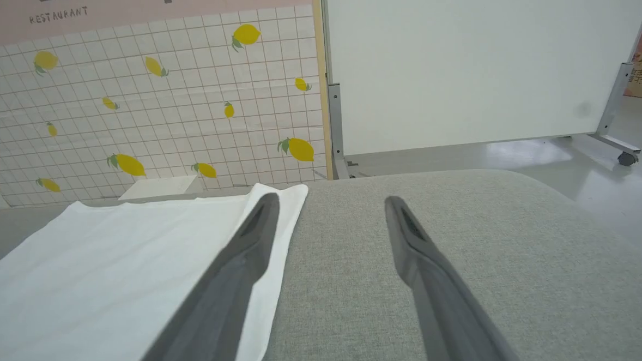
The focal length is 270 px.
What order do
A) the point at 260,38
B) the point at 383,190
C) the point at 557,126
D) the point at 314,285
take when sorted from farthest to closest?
1. the point at 557,126
2. the point at 260,38
3. the point at 383,190
4. the point at 314,285

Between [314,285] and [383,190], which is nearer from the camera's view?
[314,285]

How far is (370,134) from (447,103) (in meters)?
0.303

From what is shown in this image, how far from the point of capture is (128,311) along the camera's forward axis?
0.227 meters

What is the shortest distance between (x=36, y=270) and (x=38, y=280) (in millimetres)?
21

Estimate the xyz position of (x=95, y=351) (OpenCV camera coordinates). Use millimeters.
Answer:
(-174, 132, 199)

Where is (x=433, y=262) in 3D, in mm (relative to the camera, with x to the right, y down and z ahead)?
(33, 24, 79)

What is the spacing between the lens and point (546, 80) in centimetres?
96.1

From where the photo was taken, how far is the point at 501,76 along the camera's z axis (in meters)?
0.948

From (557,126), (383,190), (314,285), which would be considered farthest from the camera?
(557,126)

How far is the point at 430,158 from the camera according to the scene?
3.764ft

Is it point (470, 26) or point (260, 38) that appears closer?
point (260, 38)

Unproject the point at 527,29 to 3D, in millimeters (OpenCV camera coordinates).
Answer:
(697, -508, 869)

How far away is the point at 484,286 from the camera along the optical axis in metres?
0.230

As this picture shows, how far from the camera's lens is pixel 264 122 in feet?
2.798

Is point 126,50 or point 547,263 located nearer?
point 547,263

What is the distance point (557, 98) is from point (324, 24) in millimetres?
940

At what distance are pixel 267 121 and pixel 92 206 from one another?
531 millimetres

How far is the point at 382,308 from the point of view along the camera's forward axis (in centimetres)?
21.4

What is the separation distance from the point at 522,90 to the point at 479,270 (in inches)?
40.89

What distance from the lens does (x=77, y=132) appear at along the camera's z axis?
0.850 m

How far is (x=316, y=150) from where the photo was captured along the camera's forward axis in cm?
90.5

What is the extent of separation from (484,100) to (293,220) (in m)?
1.000
